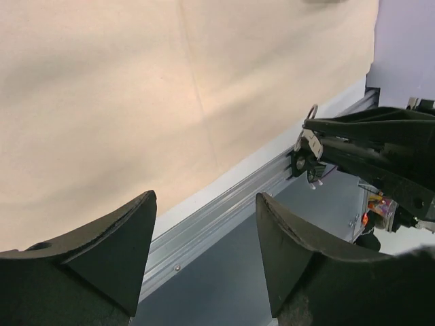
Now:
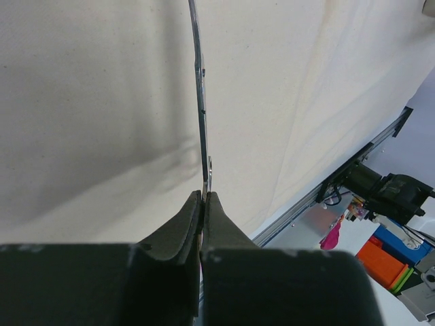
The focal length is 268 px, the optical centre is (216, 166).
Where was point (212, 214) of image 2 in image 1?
on the gripper
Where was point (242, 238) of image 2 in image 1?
on the gripper
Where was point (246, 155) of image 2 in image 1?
[158, 94]
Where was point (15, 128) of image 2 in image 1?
out of view
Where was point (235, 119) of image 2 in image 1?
[133, 62]
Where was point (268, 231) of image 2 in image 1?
[236, 193]
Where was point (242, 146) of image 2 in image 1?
[150, 86]
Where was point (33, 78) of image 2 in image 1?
out of view
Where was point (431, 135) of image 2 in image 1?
[405, 106]
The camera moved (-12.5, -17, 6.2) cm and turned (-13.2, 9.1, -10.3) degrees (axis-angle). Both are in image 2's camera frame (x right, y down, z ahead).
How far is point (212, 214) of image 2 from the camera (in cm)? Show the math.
Same point in image 1: it moves with the camera, so can't triangulate
Depth: about 10.5 cm
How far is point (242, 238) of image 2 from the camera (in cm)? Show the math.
Same point in image 1: it moves with the camera, so can't triangulate
Depth: about 8.3 cm
